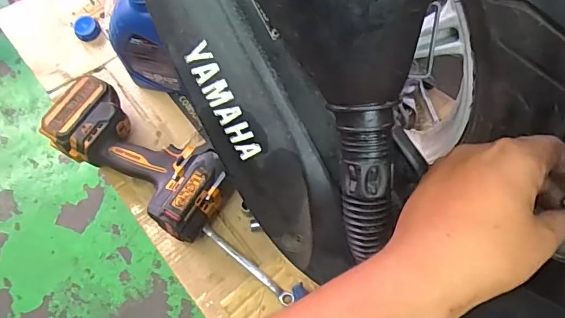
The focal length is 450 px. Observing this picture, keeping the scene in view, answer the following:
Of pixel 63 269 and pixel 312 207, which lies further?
pixel 63 269

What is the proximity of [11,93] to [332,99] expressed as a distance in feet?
5.650

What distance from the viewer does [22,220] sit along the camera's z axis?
1.477 metres

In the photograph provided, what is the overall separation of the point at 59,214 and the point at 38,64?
84.2cm

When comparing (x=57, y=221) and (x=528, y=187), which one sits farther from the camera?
(x=57, y=221)

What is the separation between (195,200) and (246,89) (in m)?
0.331

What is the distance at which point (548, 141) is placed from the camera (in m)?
0.275

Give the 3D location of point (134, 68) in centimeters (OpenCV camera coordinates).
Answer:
(-22.0, -13.5, 67.3)

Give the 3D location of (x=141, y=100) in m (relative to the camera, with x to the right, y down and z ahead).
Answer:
(-0.233, -0.096, 0.745)

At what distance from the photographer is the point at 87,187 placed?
1.444m

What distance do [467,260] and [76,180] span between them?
57.17 inches

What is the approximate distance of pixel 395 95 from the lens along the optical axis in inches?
11.25

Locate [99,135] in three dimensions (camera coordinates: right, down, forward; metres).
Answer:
(-0.263, -0.033, 0.646)

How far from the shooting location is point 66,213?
1451 millimetres

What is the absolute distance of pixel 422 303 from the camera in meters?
0.231

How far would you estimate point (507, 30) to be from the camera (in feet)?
0.989

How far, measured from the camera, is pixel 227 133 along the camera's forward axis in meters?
0.333

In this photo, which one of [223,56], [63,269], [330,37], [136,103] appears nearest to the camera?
[330,37]

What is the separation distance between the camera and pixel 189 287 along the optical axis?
0.660 m

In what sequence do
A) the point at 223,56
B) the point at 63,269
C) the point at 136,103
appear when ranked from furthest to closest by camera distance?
the point at 63,269 → the point at 136,103 → the point at 223,56

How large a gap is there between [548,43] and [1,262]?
1.627 meters

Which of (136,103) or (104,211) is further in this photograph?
(104,211)

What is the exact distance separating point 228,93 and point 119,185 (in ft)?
1.459
